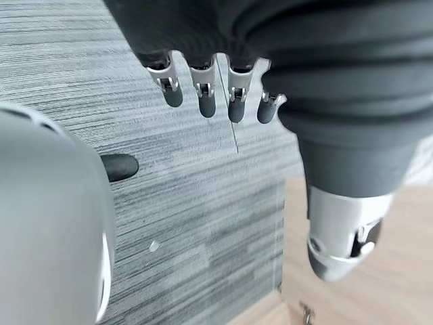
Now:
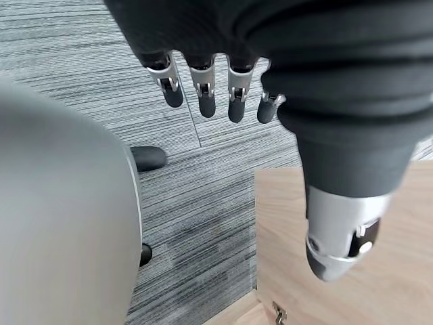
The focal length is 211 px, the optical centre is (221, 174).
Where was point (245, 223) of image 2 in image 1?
[271, 226]
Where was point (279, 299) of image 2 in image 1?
[307, 298]
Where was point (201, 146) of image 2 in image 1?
[238, 152]
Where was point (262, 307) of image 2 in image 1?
[285, 306]
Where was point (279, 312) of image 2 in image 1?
[307, 311]
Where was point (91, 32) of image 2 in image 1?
hidden
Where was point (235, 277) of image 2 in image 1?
[260, 277]
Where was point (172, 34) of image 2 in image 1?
on the gripper
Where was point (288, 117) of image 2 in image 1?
on the gripper
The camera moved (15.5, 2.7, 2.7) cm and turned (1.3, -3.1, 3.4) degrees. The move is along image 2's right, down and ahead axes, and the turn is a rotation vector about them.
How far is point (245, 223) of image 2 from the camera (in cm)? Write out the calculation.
In image 1: (271, 226)
Lens distortion: small
Corrected for the turn = (271, 226) rotated by (-1.3, 3.1, -3.4) degrees = (287, 228)
Parallax in x = 287 - 245 = 42 px
Pixels from centre = 287 - 221 = 66 px
Depth = (focal length * move right - pixels from centre * move ahead) / parallax = (211 * 15.5 - 66 * 2.7) / 42 = (3270.5 - 178.2) / 42 = 3092.3 / 42 = 73.6 cm
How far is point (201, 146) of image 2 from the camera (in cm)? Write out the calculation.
In image 1: (238, 152)
Lens distortion: small
Corrected for the turn = (238, 152) rotated by (-1.3, 3.1, -3.4) degrees = (248, 155)
Parallax in x = 248 - 201 = 47 px
Pixels from centre = 248 - 221 = 27 px
Depth = (focal length * move right - pixels from centre * move ahead) / parallax = (211 * 15.5 - 27 * 2.7) / 47 = (3270.5 - 72.9) / 47 = 3197.6 / 47 = 68.0 cm
